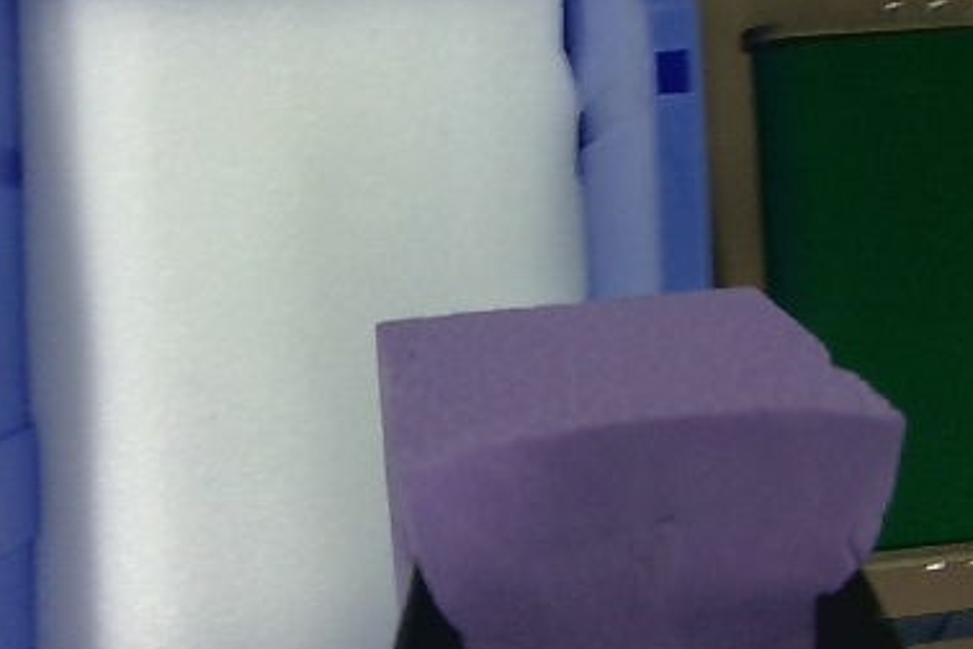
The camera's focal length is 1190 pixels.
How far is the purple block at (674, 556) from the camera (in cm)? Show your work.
Physical size: about 5.2 cm
Edge pixels: (427, 576), (871, 541)
Size in the image = sqrt((871 - 427)^2 + (576 - 541)^2) = 445 px
Depth = focal length * physical size / size in the image = 1190 * 5.2 / 445 = 13.9 cm
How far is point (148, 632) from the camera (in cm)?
35.9
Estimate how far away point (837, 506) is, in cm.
13.9
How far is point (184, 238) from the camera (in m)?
0.369
